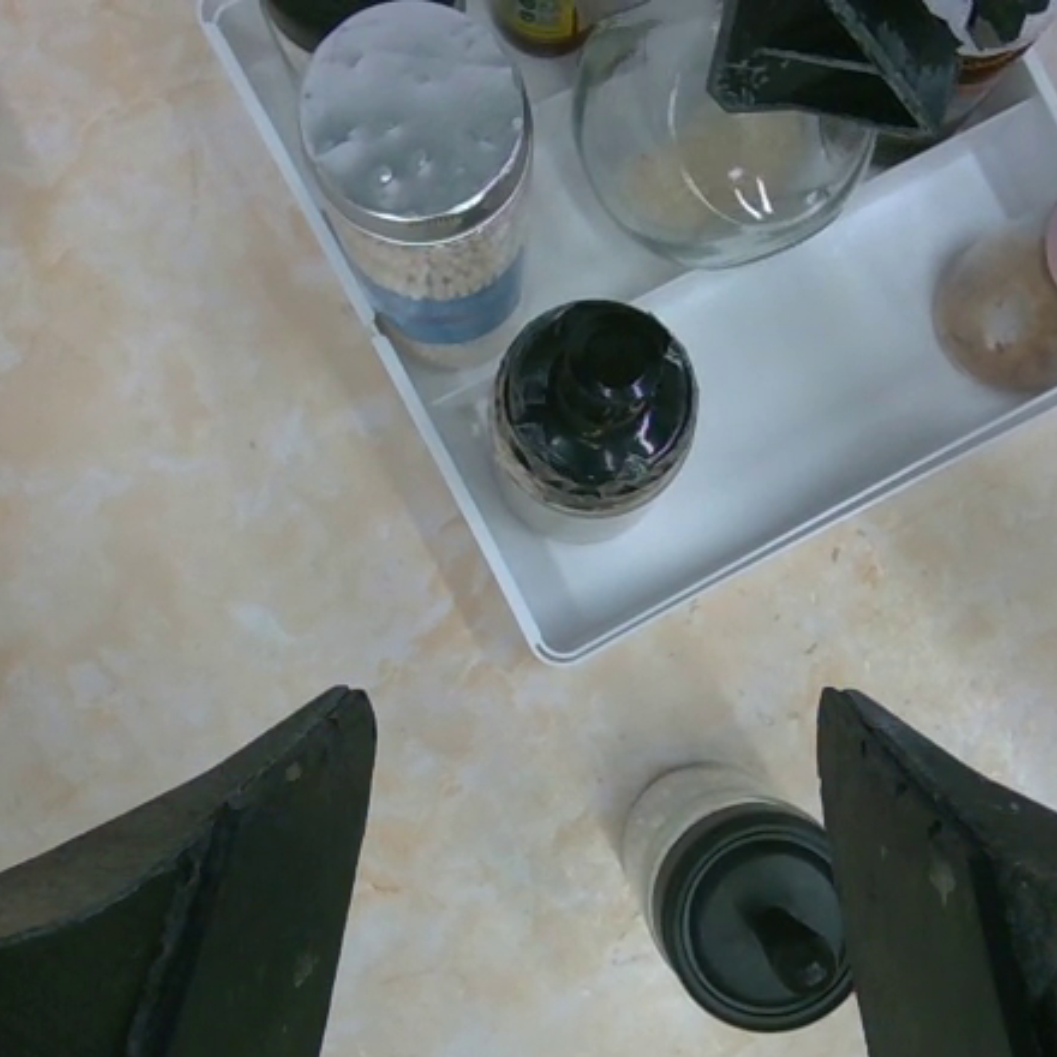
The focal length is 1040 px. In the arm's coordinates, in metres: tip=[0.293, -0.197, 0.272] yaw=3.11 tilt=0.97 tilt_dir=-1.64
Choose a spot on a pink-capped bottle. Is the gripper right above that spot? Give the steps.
Pink-capped bottle: at (1043, 289)
Where the gripper would land: (549, 692)
Offset right in the picture ≈ 0.164 m
Offset up in the picture ≈ 0.137 m
Picture right, in the arm's axes = (cos(yaw), sin(yaw)) = (cos(3.11), sin(3.11)) = (-1.000, 0.032)
Picture up, in the arm's axes = (-sin(yaw), cos(yaw)) = (-0.032, -1.000)
Move = offset right * picture right + offset up * picture up = 0.164 * (-1.000, 0.032) + 0.137 * (-0.032, -1.000) = (-0.168, -0.132) m
Target = tip + move = (0.293, -0.197) + (-0.168, -0.132) = (0.125, -0.329) m
Distance to move = sqrt((-0.168)^2 + (-0.132)^2) = 0.214 m
Lined up (within 0.02 m)? 0.214 >= 0.02, so no
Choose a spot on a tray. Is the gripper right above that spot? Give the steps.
Tray: at (839, 407)
Where the gripper would land: (549, 692)
Offset right in the picture ≈ 0.114 m
Offset up in the picture ≈ 0.114 m
Picture right, in the arm's axes = (cos(yaw), sin(yaw)) = (cos(3.11), sin(3.11)) = (-1.000, 0.032)
Picture up, in the arm's axes = (-sin(yaw), cos(yaw)) = (-0.032, -1.000)
Move = offset right * picture right + offset up * picture up = 0.114 * (-1.000, 0.032) + 0.114 * (-0.032, -1.000) = (-0.118, -0.110) m
Target = tip + move = (0.293, -0.197) + (-0.118, -0.110) = (0.175, -0.307) m
Distance to move = sqrt((-0.118)^2 + (-0.110)^2) = 0.161 m
Lined up (within 0.02 m)? 0.161 >= 0.02, so no
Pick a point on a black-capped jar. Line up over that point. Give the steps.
Black-capped jar: at (592, 431)
Where the gripper would land: (549, 692)
Offset right in the picture ≈ 0.008 m
Offset up in the picture ≈ 0.074 m
Picture right, in the arm's axes = (cos(yaw), sin(yaw)) = (cos(3.11), sin(3.11)) = (-1.000, 0.032)
Picture up, in the arm's axes = (-sin(yaw), cos(yaw)) = (-0.032, -1.000)
Move = offset right * picture right + offset up * picture up = 0.008 * (-1.000, 0.032) + 0.074 * (-0.032, -1.000) = (-0.010, -0.074) m
Target = tip + move = (0.293, -0.197) + (-0.010, -0.074) = (0.283, -0.271) m
Distance to move = sqrt((-0.010)^2 + (-0.074)^2) = 0.075 m
Lined up before the move (within 0.02 m)? 0.075 >= 0.02, so no
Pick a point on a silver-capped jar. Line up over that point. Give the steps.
Silver-capped jar: at (414, 114)
Where the gripper would land: (549, 692)
Offset right in the picture ≈ -0.039 m
Offset up in the picture ≈ 0.142 m
Picture right, in the arm's axes = (cos(yaw), sin(yaw)) = (cos(3.11), sin(3.11)) = (-1.000, 0.032)
Picture up, in the arm's axes = (-sin(yaw), cos(yaw)) = (-0.032, -1.000)
Move = offset right * picture right + offset up * picture up = -0.039 * (-1.000, 0.032) + 0.142 * (-0.032, -1.000) = (0.034, -0.143) m
Target = tip + move = (0.293, -0.197) + (0.034, -0.143) = (0.327, -0.340) m
Distance to move = sqrt(0.034^2 + (-0.143)^2) = 0.147 m
Lined up before the move (within 0.02 m)? 0.147 >= 0.02, so no
